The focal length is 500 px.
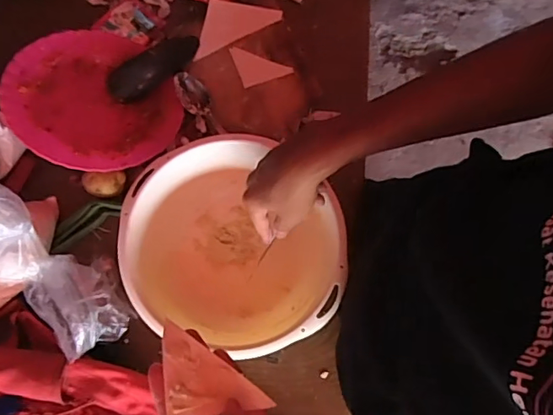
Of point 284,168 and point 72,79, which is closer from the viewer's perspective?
point 284,168

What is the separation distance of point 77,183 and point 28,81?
14.3 centimetres

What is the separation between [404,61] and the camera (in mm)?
1593

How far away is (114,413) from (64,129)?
0.36 m

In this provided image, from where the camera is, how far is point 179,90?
2.243 ft

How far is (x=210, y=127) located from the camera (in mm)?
690

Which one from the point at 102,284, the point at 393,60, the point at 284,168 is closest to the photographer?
the point at 284,168

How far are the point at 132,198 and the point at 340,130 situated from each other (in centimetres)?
26.5

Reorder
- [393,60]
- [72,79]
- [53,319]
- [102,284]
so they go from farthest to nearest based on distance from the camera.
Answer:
[393,60], [72,79], [102,284], [53,319]

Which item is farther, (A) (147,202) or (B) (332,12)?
(B) (332,12)

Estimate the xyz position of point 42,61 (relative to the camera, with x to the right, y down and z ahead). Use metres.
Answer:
(-0.310, -0.194, 0.668)

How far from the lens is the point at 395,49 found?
1615 mm

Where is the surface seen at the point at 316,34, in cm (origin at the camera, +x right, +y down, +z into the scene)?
(5.8, -25.2, 73.3)

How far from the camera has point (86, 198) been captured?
67.7cm

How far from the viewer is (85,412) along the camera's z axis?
1.861 feet

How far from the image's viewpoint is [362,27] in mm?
742

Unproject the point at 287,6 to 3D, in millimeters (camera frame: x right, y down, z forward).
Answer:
(17, -296, 741)

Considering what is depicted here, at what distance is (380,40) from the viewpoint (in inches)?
63.91

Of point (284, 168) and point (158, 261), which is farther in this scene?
point (158, 261)

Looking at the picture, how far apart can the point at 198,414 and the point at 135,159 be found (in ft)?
1.25

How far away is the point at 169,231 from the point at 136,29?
0.31 m

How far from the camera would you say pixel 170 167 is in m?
0.59
